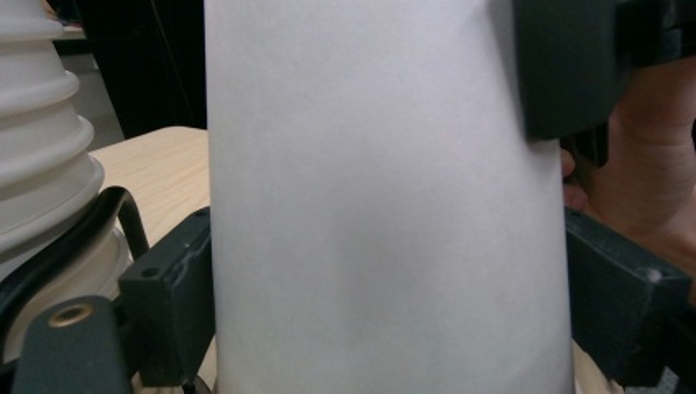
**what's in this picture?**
a close-up of a plain whitish, slightly tapered object between dark gripper jaws, with a ribbed white stack on the left, a light wood surface behind and part of a hand on the right.

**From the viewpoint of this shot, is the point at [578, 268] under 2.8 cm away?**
Nope

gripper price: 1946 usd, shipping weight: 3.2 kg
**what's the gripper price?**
the gripper price is 1946 usd.

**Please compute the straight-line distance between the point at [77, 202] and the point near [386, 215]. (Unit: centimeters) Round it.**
9 cm

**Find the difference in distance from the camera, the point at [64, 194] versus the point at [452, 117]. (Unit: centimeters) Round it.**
4 cm

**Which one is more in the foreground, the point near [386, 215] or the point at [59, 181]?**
The point near [386, 215]

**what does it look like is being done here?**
it looks like a gripper is grasping or about to grasp a plain whitish object.

